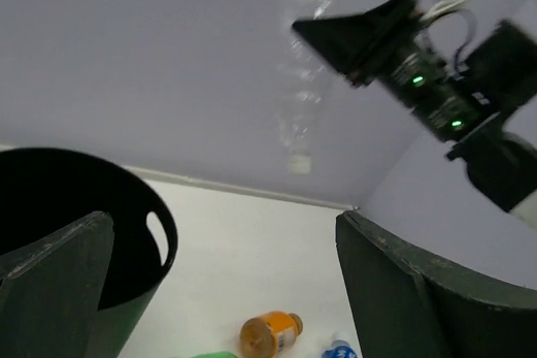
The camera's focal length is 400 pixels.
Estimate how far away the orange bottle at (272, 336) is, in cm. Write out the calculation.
Actual size ≈ 5.4 cm
Edge pixels: (262, 316), (279, 351)
Size in pixels = √((279 − 262)² + (351 − 316)²) = 39 px
Distance = focal length × actual size / size in pixels = 400 × 5.4 / 39 = 55.4 cm
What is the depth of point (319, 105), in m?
0.44
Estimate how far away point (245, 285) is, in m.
0.73
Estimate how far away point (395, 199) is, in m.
1.11
